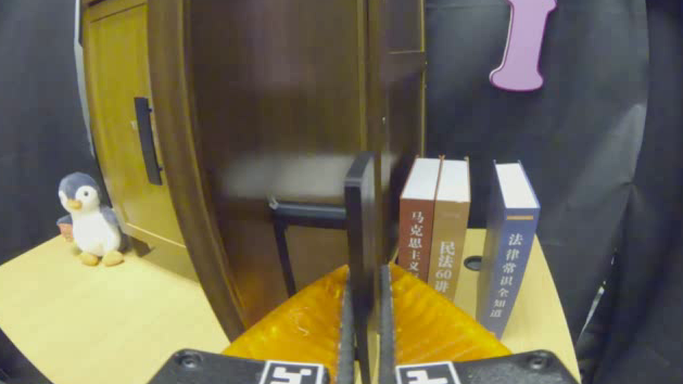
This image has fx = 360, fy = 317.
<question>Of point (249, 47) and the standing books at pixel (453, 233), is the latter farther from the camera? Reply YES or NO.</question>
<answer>YES</answer>
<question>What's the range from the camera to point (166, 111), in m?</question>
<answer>Estimated at 0.089 m.</answer>
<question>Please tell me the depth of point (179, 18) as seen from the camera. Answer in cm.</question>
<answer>About 7.7 cm from the camera.</answer>
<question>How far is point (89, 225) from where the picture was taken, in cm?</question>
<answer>Maybe 63.0 cm.</answer>
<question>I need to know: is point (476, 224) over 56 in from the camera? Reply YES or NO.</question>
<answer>NO</answer>
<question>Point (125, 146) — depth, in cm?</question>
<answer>51.6 cm or so.</answer>
